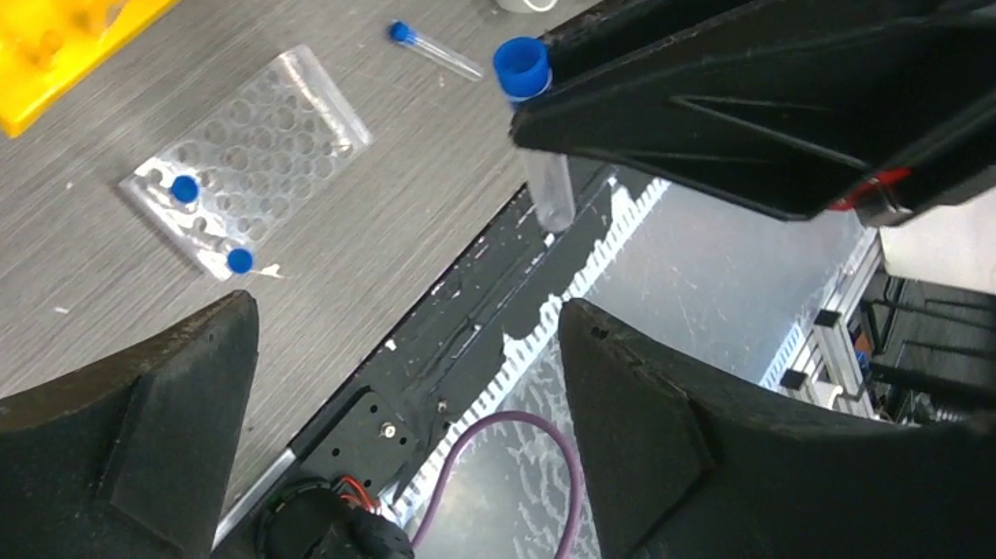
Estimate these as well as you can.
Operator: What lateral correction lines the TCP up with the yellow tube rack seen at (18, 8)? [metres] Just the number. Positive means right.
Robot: -0.195
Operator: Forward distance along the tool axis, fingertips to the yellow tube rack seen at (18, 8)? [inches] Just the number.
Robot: 7.5
